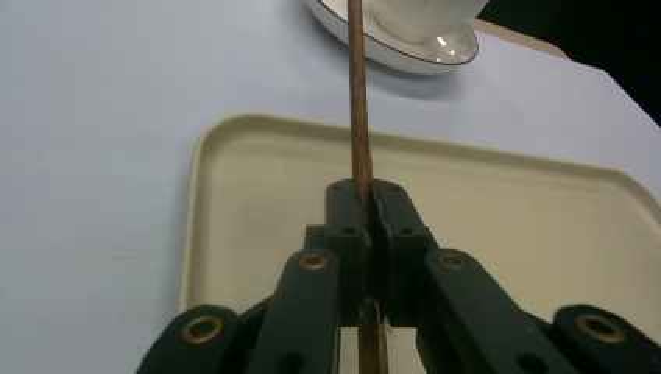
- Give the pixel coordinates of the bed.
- This photo doesn't show any bed.
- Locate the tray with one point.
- [505, 211]
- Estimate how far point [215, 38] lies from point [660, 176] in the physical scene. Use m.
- 0.468 meters.
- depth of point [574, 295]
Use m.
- 0.205 meters.
